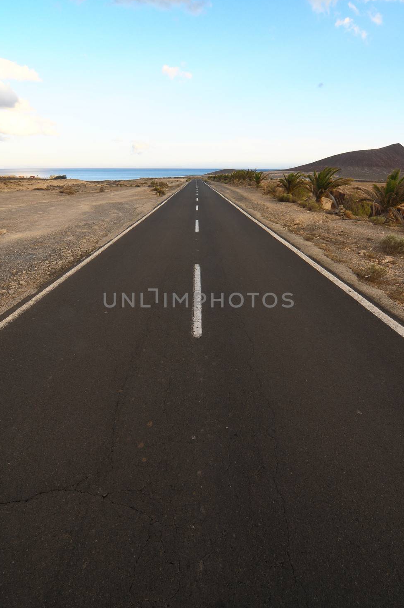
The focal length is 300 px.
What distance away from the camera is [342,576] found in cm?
180

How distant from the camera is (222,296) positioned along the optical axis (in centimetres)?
545

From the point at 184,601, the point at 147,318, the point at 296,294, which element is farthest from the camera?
the point at 296,294

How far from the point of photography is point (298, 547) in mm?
1918

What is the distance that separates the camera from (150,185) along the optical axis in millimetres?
43672

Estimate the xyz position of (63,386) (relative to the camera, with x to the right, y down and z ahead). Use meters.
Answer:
(-1.51, 0.90, 3.22)

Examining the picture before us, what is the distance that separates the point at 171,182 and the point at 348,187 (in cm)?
5050

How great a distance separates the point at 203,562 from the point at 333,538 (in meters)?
0.87

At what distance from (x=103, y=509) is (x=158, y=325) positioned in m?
2.58

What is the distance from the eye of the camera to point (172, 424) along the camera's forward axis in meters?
2.77

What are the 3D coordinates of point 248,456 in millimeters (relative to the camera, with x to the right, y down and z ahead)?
(382, 1265, 2497)

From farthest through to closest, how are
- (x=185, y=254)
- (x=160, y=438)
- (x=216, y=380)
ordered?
(x=185, y=254)
(x=216, y=380)
(x=160, y=438)

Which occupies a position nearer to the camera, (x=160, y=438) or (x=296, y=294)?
(x=160, y=438)

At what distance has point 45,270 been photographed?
6.84 meters

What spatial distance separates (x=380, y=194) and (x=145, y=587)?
16.2 m

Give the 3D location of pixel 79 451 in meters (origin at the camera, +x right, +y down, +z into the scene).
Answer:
(-1.04, 1.25, 2.51)

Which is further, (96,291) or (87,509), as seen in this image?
(96,291)

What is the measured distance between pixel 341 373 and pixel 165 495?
92.5 inches

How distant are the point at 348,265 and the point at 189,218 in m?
8.74

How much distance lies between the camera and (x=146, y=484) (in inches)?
89.4

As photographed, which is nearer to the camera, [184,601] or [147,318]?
[184,601]

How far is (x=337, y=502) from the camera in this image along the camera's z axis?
7.16ft

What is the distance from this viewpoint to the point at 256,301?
17.3 feet
